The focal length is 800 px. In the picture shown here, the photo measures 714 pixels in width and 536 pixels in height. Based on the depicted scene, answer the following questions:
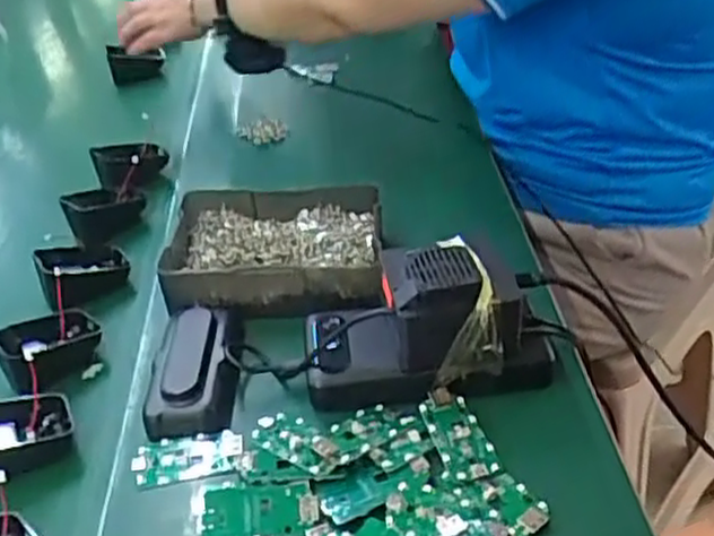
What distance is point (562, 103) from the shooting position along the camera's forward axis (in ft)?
2.492

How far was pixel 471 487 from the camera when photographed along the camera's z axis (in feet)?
1.458

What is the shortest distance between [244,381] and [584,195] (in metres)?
0.426

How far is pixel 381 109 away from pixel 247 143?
152 millimetres

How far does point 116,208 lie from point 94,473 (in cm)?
27.2

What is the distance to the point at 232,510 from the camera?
438 mm

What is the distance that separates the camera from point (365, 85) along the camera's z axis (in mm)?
834

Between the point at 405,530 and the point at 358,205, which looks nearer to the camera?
the point at 405,530

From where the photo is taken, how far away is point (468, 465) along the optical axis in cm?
45.6

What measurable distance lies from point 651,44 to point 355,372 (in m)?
0.467

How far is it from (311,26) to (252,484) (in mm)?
549

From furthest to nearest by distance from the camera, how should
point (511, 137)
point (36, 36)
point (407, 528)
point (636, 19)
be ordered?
point (36, 36), point (511, 137), point (636, 19), point (407, 528)

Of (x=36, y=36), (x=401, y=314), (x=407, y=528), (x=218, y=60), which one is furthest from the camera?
(x=36, y=36)

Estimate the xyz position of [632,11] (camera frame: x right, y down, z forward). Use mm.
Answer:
(252, -234, 729)

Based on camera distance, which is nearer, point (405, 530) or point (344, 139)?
point (405, 530)

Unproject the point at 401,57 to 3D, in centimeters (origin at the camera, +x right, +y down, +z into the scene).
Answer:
(4.6, -21.5, 81.6)

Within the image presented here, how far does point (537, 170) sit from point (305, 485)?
0.470 meters

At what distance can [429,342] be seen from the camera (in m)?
0.482

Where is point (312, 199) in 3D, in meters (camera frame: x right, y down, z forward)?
(-0.036, -0.055, 0.649)

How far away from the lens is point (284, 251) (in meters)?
0.617

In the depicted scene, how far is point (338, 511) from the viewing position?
436 mm

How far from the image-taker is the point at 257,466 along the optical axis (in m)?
0.463

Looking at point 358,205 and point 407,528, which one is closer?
point 407,528
